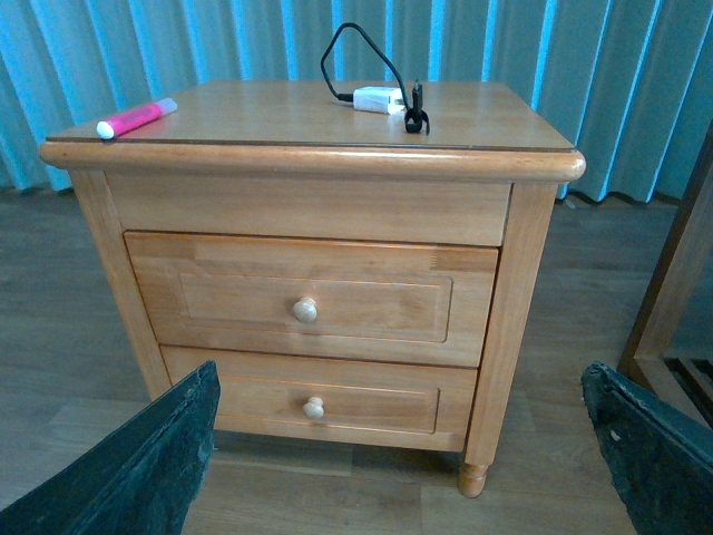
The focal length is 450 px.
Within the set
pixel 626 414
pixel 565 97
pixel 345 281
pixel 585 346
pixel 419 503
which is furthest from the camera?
pixel 565 97

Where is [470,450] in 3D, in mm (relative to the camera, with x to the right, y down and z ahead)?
(144, 225, 561)

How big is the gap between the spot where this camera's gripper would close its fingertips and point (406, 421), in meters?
0.477

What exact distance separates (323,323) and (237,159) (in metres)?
0.191

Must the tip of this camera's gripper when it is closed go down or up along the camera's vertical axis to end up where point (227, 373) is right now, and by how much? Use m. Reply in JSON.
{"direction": "down", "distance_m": 0.100}

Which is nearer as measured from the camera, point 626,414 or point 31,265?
point 626,414

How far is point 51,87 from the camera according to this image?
147.4 cm

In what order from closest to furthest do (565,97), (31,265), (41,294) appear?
(41,294), (31,265), (565,97)

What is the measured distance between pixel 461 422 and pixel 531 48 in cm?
117.5

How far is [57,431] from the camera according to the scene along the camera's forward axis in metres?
0.737

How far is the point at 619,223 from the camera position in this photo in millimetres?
1399

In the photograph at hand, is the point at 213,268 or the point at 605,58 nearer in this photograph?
the point at 213,268

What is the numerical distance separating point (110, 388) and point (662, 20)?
168.5 centimetres

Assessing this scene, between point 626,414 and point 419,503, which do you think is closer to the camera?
point 626,414

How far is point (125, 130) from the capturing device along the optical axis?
41.8cm

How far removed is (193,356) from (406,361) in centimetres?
25.3

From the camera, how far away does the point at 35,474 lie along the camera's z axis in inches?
26.38

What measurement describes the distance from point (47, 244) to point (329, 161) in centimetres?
131.7

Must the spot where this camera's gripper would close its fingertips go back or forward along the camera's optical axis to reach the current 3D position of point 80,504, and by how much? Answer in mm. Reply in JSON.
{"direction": "back", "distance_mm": 41}

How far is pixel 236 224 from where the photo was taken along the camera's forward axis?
0.430m

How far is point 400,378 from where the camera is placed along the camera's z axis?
0.508m

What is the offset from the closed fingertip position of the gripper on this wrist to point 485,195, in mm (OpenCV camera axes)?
(102, -89, 281)

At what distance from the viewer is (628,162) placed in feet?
4.839

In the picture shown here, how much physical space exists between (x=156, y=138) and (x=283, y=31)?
110.0 centimetres

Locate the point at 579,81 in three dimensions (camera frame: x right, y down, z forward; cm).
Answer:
(65.9, -56.7, 130.2)

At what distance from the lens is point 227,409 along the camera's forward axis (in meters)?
0.577

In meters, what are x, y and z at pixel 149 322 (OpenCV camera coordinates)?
(-0.239, 0.057, 0.509)
